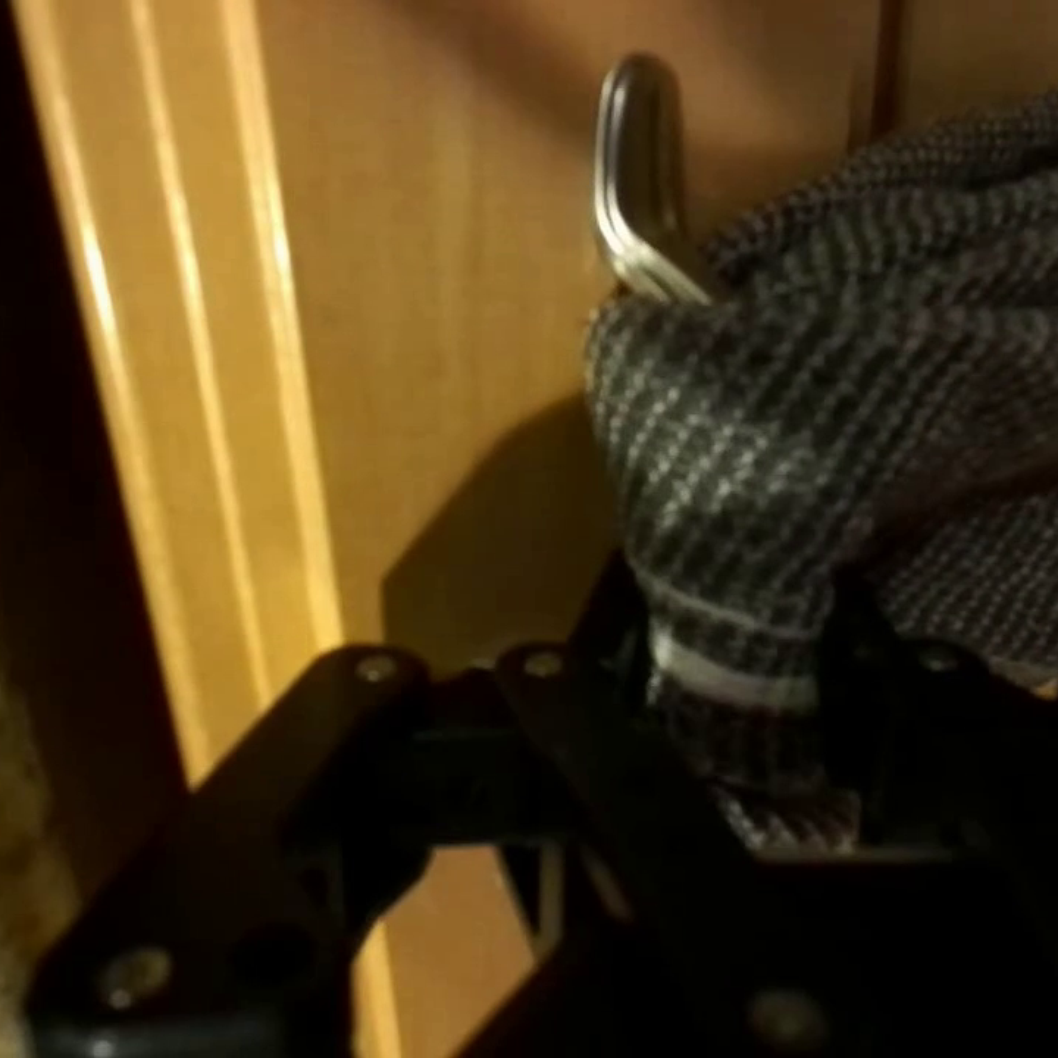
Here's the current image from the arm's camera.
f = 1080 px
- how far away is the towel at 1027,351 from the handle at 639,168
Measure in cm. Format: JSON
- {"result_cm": 5.6}
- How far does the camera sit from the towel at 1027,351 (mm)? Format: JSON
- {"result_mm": 138}
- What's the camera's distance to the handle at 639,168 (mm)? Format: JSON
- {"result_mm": 146}
